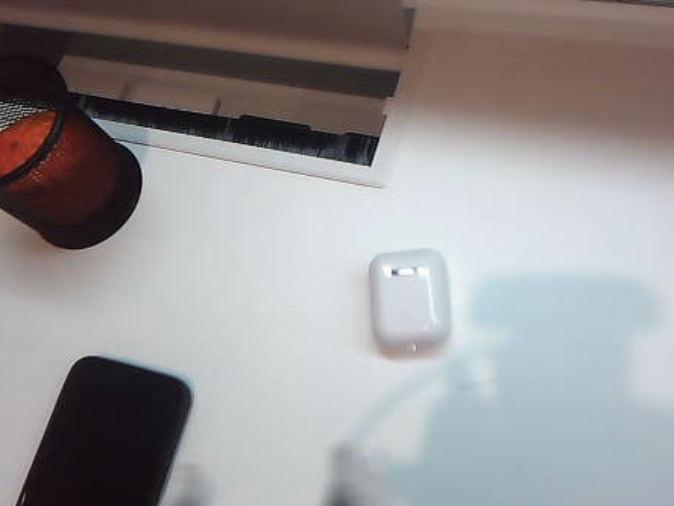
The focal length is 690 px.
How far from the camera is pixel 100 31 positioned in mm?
546

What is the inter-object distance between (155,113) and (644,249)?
33.7cm

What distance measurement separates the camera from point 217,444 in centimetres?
39.4

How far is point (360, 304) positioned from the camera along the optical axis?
40.6 cm

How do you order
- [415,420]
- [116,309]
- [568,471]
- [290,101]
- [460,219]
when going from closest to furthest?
[568,471], [415,420], [460,219], [116,309], [290,101]

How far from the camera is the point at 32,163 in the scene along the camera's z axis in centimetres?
38.1

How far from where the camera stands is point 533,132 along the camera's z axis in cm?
42.2

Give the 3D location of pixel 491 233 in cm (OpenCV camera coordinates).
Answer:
(9.0, -1.2, 40.4)

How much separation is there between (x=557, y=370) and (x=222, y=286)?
203 mm

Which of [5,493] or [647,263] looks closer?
[647,263]

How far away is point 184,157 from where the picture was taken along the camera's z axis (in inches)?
18.79

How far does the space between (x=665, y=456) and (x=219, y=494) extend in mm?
231

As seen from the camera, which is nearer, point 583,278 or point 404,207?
point 583,278

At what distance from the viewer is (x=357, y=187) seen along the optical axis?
43.6cm

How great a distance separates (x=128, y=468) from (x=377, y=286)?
17.3 cm

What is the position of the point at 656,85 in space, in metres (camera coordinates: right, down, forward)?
(0.191, -0.100, 0.415)

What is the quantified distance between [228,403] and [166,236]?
0.12 metres

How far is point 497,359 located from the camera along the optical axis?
1.233ft

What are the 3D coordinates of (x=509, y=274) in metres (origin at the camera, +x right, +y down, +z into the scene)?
(0.098, 0.012, 0.392)

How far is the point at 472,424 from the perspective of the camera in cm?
36.6

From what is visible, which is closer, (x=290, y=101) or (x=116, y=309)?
(x=116, y=309)

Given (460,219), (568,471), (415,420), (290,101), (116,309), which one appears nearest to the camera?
(568,471)

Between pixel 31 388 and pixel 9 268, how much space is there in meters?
0.09
